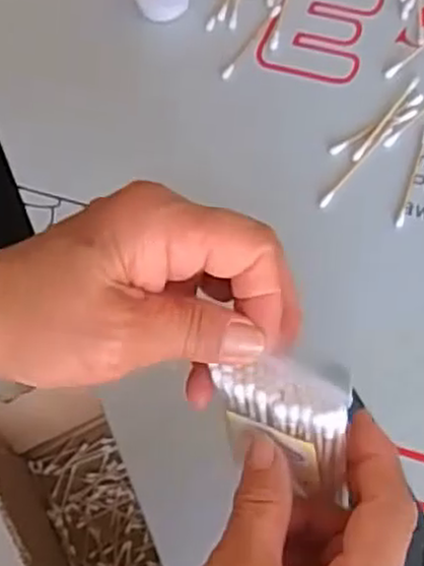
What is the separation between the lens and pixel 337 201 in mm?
441

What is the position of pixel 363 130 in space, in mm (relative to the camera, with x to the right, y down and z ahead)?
(94, -93, 461)

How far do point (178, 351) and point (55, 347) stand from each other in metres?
0.042

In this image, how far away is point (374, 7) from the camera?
523 mm

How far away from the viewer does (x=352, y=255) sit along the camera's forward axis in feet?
1.390

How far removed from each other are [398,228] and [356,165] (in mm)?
50

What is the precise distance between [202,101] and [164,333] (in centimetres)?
27.9

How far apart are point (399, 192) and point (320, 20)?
5.98 inches

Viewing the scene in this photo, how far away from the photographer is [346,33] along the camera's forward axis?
0.512 m

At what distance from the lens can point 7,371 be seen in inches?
9.87

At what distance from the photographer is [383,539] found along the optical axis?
242 millimetres

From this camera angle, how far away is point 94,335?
240 mm

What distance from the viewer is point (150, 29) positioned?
1.773 ft

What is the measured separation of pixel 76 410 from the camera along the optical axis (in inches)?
31.15

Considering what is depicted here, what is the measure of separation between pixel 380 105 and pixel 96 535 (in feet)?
1.818

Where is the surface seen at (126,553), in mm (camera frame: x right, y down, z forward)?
(-91, 289, 783)

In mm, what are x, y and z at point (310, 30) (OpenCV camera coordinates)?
(68, -169, 518)

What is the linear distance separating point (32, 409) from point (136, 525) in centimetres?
16.8
